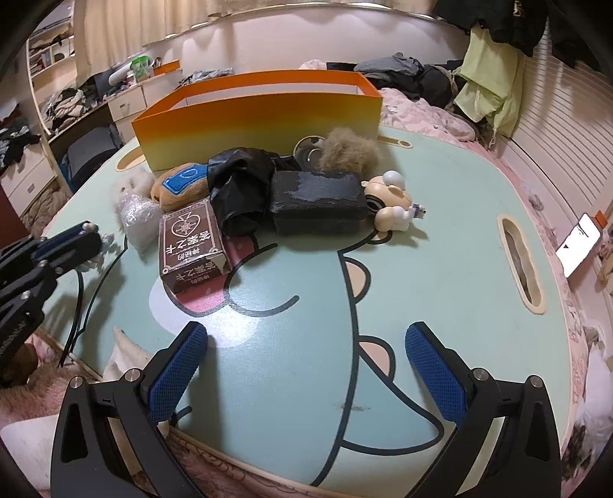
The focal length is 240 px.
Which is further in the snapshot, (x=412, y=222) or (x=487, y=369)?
(x=412, y=222)

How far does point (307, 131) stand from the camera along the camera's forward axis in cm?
17.9

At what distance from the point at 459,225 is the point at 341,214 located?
0.352 feet

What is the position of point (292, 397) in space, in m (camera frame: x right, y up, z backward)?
(-0.006, -0.063, -0.095)

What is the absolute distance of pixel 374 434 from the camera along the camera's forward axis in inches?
3.21

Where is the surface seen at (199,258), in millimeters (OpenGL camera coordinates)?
(-57, 0, -119)

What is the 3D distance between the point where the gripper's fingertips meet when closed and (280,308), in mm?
18

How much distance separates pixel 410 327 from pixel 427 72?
120.1 cm

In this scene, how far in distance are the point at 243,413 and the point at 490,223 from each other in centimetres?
23.2

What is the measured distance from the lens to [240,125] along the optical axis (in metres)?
0.173

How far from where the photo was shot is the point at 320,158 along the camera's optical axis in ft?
0.582

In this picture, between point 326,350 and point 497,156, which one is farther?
point 497,156

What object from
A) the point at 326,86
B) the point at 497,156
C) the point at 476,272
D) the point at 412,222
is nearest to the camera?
the point at 476,272

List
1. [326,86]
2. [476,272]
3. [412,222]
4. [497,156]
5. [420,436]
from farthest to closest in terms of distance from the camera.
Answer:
1. [497,156]
2. [326,86]
3. [412,222]
4. [476,272]
5. [420,436]

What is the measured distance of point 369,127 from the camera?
173 millimetres

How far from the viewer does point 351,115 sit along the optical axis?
164 millimetres

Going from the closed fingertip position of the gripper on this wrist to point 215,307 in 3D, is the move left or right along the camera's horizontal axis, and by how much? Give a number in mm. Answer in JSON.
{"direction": "left", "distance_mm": 51}

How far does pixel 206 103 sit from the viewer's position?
0.501 ft

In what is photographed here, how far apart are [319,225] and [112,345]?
152mm

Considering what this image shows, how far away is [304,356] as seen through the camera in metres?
0.108

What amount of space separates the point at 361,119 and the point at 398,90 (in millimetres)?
868

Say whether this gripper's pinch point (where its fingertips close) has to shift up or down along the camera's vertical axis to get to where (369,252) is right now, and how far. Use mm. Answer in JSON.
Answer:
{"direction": "up", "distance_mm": 40}

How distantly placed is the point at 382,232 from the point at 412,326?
7.4 cm

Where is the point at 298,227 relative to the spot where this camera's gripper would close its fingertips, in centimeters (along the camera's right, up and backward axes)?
(-0.5, 5.5, -1.3)

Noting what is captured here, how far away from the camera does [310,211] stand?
13.2cm

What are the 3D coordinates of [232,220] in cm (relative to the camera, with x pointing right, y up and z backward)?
(-4.1, 2.1, -12.9)

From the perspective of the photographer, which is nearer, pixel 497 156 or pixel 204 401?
pixel 204 401
